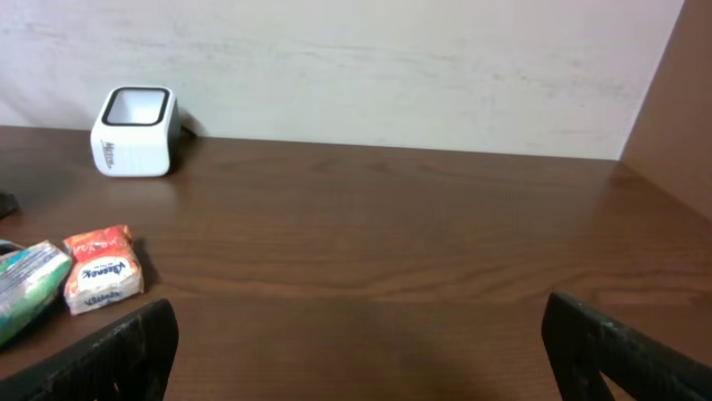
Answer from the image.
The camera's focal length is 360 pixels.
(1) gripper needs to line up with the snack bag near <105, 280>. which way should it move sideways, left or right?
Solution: Left.
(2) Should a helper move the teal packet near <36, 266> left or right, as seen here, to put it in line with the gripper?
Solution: Right.
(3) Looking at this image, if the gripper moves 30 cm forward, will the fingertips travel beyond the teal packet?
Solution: Yes.
